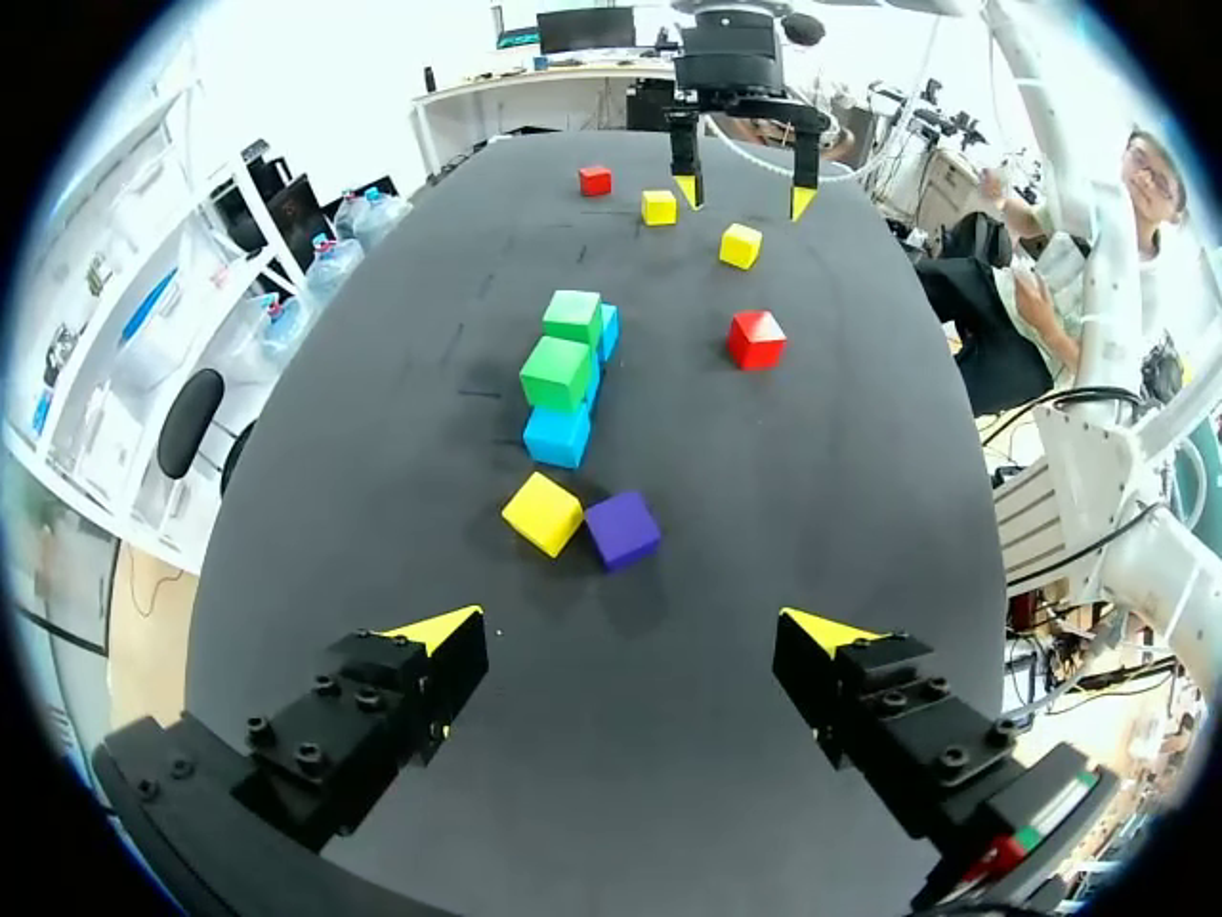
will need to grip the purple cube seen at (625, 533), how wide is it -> 3.0 centimeters wide.
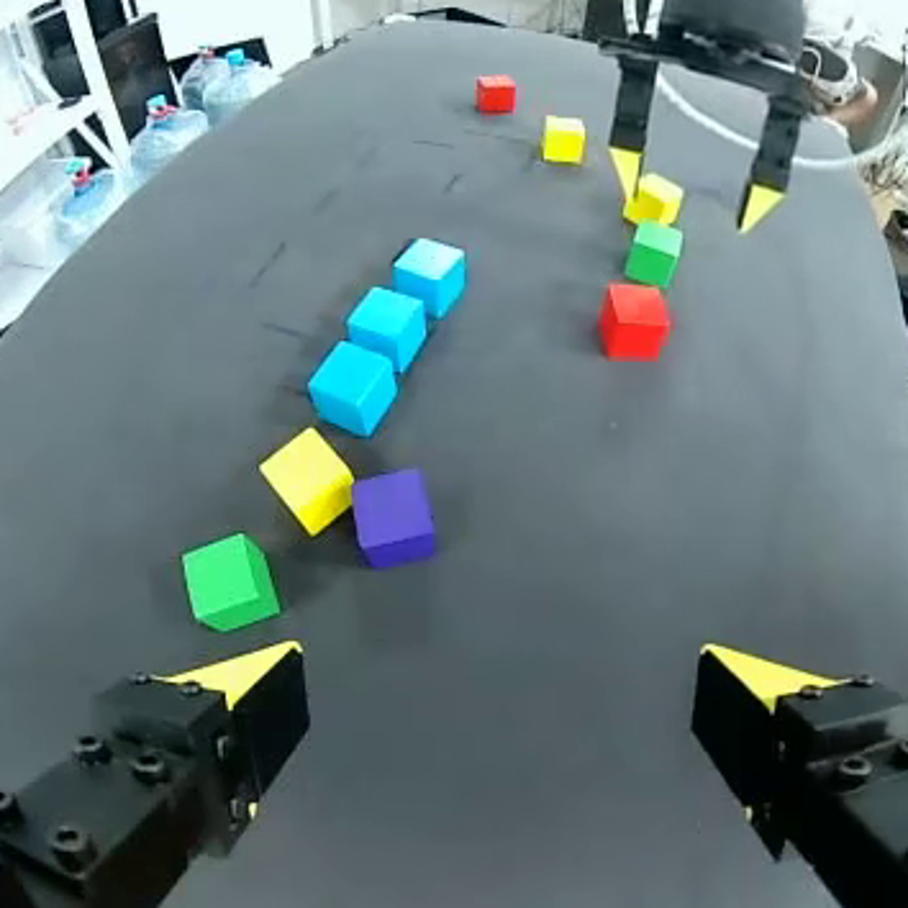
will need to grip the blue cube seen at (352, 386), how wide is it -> 3.9 centimeters wide.
